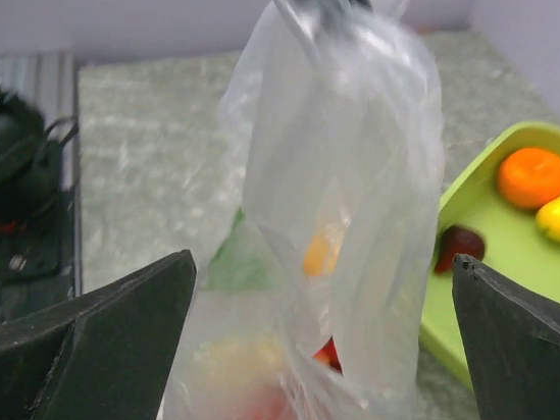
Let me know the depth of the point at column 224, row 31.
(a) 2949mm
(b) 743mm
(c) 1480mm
(b) 743mm

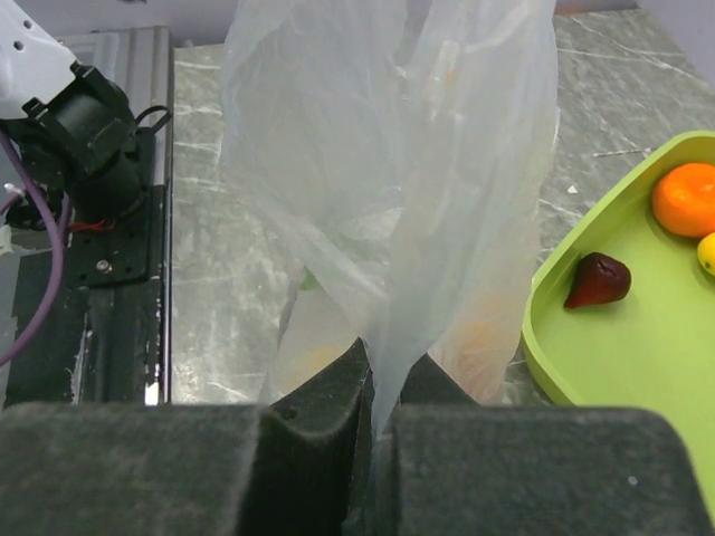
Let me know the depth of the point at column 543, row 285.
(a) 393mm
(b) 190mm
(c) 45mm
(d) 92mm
(a) 393mm

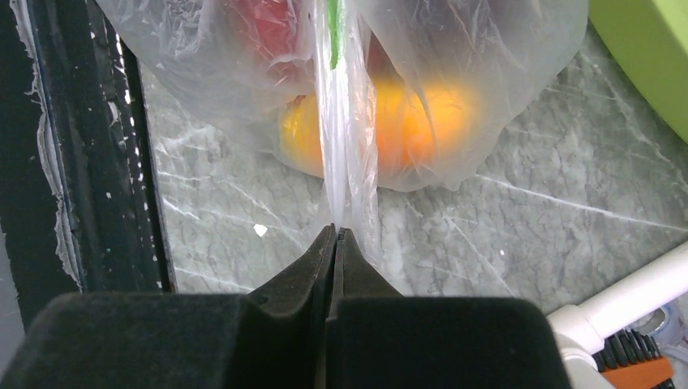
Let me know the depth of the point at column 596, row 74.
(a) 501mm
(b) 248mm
(b) 248mm

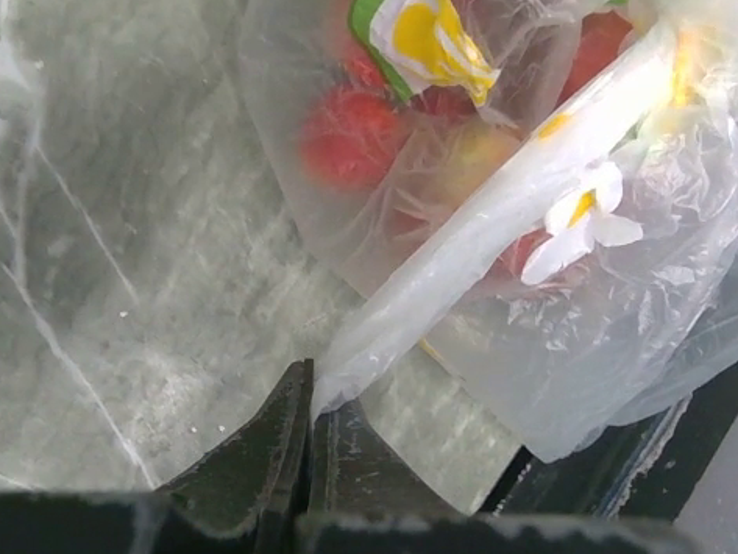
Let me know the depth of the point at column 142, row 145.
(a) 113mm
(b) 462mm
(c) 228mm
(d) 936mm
(c) 228mm

